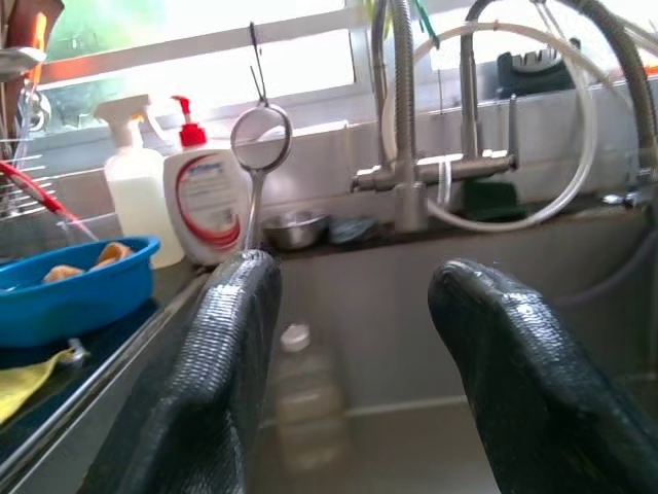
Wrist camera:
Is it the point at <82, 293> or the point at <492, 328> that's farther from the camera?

The point at <82, 293>.

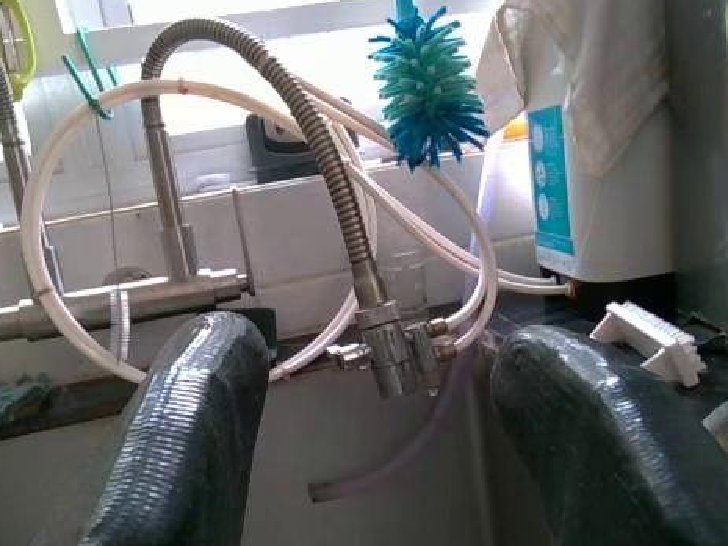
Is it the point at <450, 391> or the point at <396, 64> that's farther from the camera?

The point at <450, 391>.

